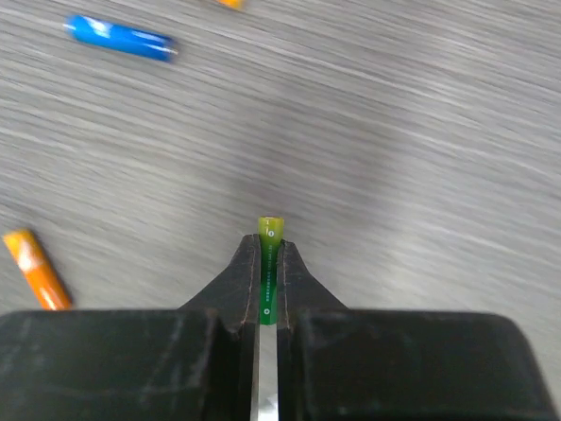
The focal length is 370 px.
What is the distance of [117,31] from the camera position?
14.5cm

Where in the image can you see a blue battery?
[120,36]

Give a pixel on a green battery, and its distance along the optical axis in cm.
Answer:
[270,231], 14.1 cm

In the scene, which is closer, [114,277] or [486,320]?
[486,320]

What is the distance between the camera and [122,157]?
16.1 centimetres

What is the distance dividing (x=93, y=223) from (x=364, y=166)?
123 mm

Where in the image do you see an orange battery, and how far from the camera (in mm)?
[35, 266], 162 mm

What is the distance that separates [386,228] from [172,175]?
96mm

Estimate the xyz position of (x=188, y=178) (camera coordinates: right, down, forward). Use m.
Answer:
(-0.040, -0.014, 0.161)

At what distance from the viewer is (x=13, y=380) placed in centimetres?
3.1

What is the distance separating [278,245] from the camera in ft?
0.46

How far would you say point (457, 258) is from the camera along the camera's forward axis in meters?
0.16

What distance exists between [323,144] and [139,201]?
0.09 m

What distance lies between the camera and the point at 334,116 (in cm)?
15.5

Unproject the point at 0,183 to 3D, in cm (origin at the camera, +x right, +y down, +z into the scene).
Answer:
(-12.8, -1.2, 16.6)

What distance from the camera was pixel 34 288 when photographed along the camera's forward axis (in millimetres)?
163

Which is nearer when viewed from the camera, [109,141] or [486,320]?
[486,320]

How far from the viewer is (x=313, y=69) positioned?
0.15 meters

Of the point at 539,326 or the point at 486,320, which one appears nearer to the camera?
the point at 486,320

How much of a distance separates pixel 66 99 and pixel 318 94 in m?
0.11
